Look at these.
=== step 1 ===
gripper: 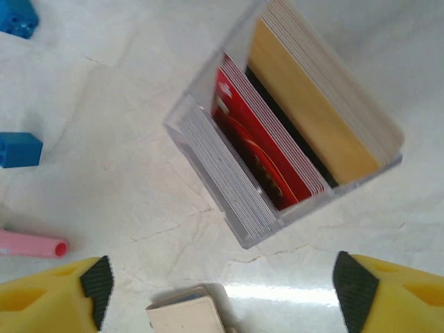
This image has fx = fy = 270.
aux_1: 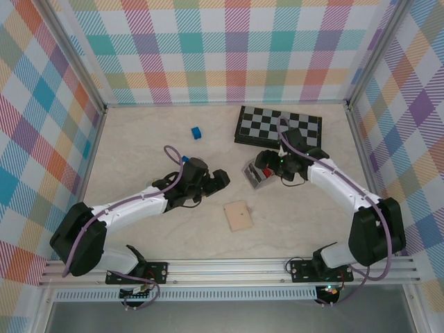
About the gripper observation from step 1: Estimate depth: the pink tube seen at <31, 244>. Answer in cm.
32.3 centimeters.

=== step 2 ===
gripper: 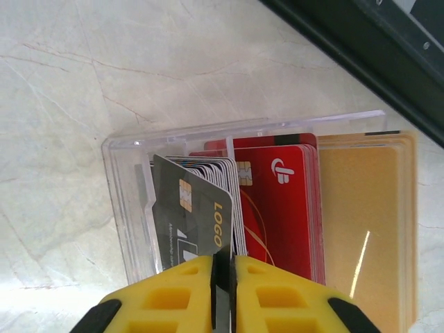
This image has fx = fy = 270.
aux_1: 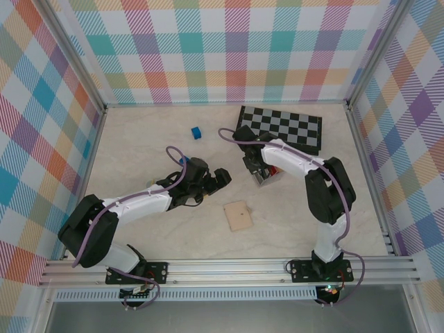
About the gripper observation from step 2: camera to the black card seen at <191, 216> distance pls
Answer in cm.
9.9 centimeters.

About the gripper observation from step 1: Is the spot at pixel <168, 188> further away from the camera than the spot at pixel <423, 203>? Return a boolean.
True

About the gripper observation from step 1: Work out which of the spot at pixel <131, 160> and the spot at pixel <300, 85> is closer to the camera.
The spot at pixel <300, 85>.

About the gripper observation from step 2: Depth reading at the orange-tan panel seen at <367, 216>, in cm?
10.7 centimeters.

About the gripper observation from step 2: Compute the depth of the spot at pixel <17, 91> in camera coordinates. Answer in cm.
12.5 centimeters.

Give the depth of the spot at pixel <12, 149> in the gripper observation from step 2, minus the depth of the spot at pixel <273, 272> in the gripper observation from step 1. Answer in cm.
-8.4 centimeters.

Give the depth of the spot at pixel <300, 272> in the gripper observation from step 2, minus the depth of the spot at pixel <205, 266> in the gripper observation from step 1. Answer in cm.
-13.3 centimeters.

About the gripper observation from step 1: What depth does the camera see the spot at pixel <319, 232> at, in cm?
19.3 centimeters.

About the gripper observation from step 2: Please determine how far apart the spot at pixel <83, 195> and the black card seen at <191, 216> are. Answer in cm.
7.2 centimeters.

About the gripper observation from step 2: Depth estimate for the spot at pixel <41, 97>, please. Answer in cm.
12.9 centimeters.

